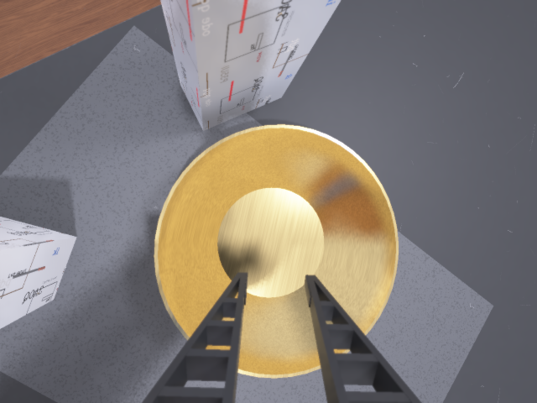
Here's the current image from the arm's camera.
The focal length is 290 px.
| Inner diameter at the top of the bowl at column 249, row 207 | 0.16 m |
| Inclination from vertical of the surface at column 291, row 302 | 46° |
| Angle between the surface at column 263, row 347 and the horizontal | 52° |
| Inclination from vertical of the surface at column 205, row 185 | 40° |
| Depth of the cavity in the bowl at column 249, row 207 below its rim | 0.04 m |
